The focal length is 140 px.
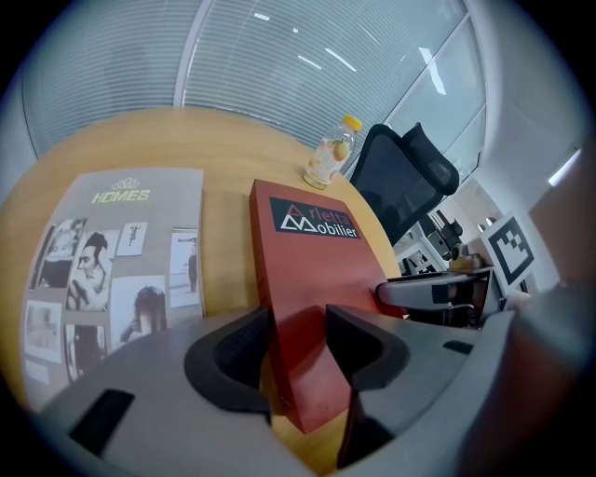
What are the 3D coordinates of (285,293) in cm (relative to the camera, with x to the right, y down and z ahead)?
(-0.8, 4.3, 10.4)

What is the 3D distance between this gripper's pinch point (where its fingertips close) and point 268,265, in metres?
0.04

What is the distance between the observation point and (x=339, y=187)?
394 millimetres

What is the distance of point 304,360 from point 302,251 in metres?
0.09

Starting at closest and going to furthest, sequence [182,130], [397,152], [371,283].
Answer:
1. [371,283]
2. [182,130]
3. [397,152]

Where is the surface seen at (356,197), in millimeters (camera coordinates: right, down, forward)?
(192, -133, 421)

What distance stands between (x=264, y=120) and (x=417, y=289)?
814 mm

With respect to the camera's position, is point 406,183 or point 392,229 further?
point 392,229

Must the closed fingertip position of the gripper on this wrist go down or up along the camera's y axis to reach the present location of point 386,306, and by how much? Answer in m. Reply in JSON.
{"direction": "down", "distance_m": 0.028}

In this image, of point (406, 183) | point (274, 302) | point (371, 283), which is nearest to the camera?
point (274, 302)

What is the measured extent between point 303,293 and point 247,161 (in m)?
0.28

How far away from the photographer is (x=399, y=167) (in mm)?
476

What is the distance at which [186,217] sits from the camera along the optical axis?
0.10 meters

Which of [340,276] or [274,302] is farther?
[340,276]

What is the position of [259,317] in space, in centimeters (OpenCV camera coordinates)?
(-2.2, 4.8, 7.7)

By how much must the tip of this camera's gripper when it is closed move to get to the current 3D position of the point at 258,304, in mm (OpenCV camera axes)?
(-43, 8, 11)

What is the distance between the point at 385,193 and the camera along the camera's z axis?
57.0 centimetres

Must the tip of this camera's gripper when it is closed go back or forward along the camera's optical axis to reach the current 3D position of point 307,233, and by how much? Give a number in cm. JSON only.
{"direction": "forward", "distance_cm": 2.7}

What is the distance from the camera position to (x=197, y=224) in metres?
0.10

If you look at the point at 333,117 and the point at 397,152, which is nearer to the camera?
the point at 397,152

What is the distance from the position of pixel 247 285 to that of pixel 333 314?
84 millimetres

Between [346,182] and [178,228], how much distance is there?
51.2 centimetres

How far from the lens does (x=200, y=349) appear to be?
0.131 ft

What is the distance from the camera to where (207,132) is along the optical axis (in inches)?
10.99

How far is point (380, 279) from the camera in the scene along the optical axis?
0.541 feet

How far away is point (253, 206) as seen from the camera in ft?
0.55

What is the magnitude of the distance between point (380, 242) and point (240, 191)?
0.32 metres
